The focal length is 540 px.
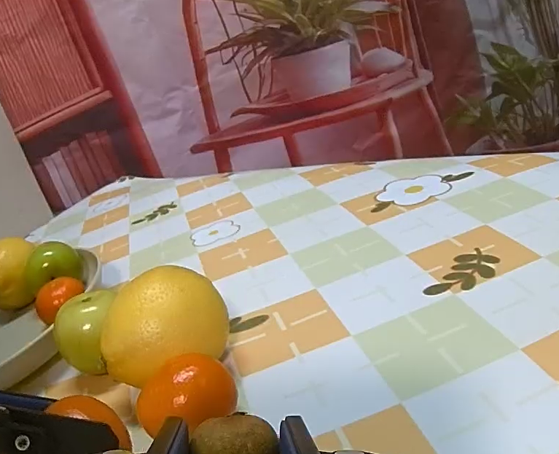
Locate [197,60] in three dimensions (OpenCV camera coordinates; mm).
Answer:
(-134, -285, 889)

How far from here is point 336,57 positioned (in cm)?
93.2

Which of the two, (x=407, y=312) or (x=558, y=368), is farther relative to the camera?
(x=407, y=312)

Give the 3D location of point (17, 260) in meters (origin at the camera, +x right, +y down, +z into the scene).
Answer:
(-0.199, 0.021, 0.381)

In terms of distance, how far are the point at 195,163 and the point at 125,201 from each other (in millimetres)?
352

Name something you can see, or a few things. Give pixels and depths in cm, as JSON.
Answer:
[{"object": "kiwi", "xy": [235, 453], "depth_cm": 12.8}]

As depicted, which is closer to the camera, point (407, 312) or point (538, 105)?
point (407, 312)

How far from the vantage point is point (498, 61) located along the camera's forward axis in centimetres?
98.6

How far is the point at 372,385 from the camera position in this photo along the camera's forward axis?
0.214 meters

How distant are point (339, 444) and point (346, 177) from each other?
30.2cm

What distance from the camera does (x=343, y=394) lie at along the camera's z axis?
214mm

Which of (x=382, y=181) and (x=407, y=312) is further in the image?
(x=382, y=181)

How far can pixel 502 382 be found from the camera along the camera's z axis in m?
0.191

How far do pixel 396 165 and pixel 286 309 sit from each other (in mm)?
213

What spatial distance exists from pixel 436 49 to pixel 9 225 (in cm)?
102.2

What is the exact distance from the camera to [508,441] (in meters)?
0.164

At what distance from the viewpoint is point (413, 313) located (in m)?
0.252

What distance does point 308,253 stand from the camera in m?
0.345
